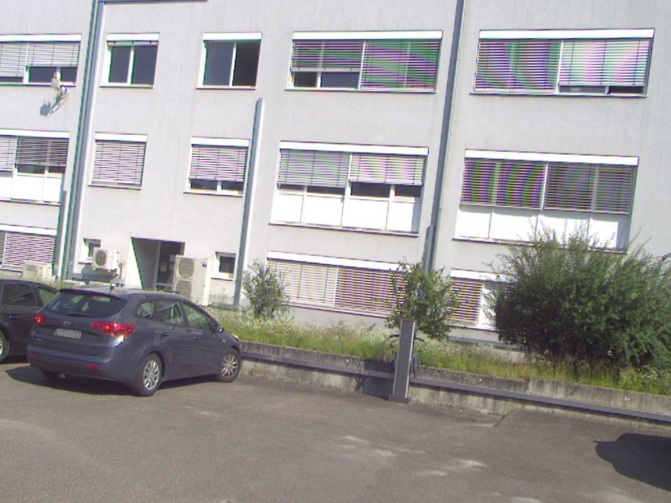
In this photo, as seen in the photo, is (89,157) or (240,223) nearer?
(240,223)

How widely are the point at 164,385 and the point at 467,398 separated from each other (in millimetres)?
5446

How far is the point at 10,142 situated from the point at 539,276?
17.8 metres

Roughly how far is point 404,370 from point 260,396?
2.81 meters

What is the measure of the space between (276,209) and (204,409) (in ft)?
36.6

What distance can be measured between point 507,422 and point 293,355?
439 cm

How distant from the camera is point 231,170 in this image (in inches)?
792

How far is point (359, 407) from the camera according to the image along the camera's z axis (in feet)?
35.8

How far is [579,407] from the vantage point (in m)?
11.8

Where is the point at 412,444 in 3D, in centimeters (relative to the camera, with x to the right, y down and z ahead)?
(97, 235, 839)

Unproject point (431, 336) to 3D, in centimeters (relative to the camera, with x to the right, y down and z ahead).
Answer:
(224, 194, 1595)

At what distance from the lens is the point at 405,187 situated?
2225 centimetres

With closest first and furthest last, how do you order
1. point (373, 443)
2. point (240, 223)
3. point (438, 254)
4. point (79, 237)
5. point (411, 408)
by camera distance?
point (373, 443)
point (411, 408)
point (438, 254)
point (240, 223)
point (79, 237)

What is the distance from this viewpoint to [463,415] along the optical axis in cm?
1158

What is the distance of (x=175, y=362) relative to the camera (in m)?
10.2

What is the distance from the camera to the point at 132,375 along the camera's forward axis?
29.6ft

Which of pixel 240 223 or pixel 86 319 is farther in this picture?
pixel 240 223

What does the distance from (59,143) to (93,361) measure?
58.2 ft

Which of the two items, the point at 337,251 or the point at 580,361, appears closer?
the point at 580,361

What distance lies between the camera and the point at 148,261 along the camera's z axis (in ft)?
71.3

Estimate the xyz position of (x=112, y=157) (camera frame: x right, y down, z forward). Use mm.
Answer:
(-7074, -2846, 21274)

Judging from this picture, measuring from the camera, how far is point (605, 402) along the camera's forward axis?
461 inches

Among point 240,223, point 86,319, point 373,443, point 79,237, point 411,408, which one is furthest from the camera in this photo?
point 79,237
